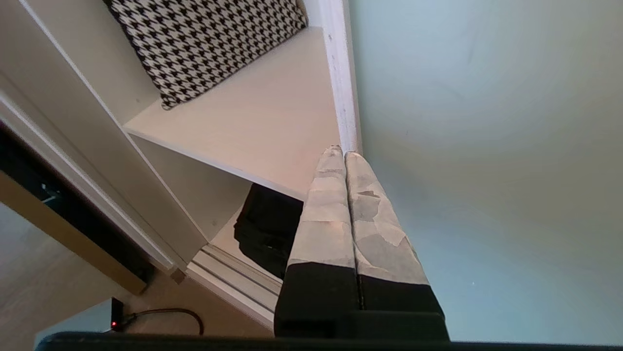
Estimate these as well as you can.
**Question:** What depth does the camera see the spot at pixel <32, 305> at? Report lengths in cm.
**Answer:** About 103.4cm

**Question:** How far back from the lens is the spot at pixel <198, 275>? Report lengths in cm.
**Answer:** About 93.3cm

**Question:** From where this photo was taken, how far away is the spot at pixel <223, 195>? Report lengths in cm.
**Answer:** About 98.4cm

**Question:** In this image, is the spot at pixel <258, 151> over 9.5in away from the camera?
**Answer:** Yep

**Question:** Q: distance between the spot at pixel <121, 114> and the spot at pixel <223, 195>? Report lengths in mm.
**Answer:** About 397mm

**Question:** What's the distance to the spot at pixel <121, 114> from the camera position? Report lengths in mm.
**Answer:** About 660mm

